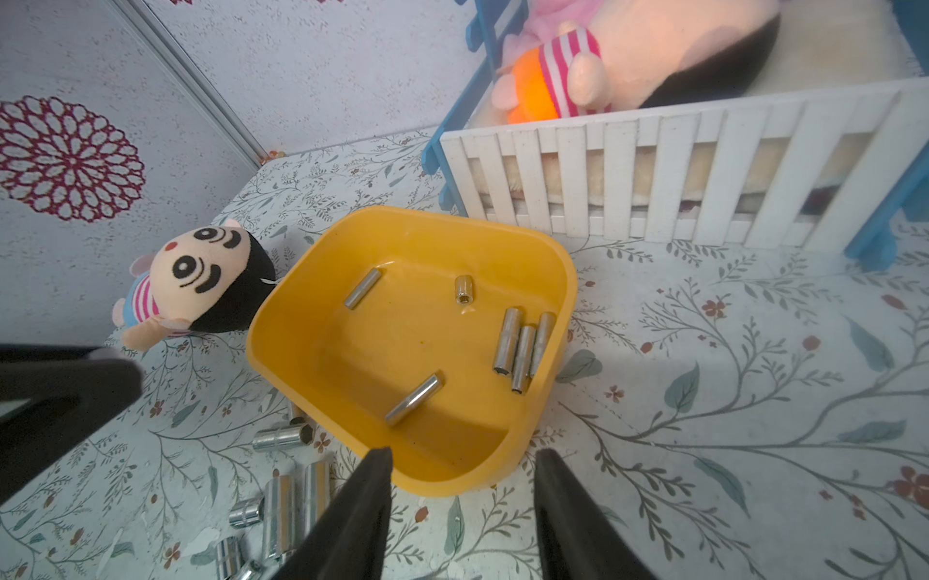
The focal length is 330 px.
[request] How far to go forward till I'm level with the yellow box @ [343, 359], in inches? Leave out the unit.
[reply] 7.0
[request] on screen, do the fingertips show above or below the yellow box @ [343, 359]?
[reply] below
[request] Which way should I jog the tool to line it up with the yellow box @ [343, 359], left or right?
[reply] left
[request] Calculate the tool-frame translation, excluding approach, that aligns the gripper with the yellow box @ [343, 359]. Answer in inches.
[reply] left 4.3 / down 4.1
